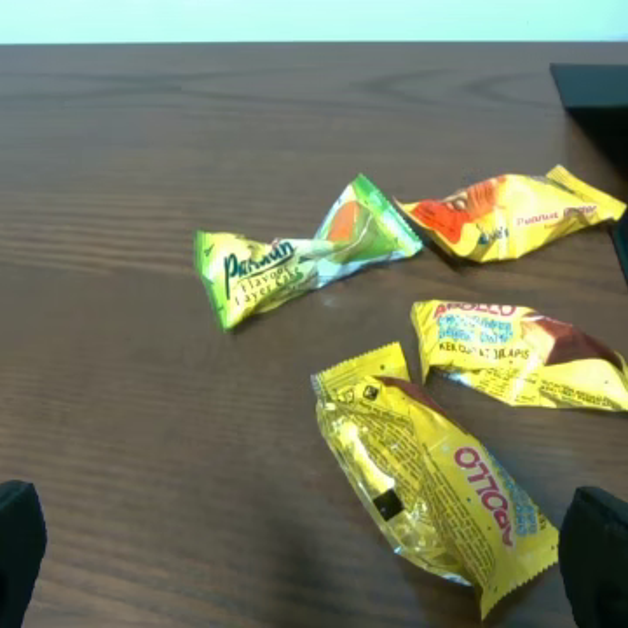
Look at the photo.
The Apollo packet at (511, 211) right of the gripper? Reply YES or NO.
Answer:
YES
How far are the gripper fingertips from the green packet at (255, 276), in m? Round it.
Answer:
Approximately 0.21 metres
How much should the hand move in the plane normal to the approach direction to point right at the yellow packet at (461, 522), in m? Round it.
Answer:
0.06 metres to the right and 0.08 metres down
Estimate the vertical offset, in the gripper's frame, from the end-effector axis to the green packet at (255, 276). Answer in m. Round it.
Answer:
0.04 metres down
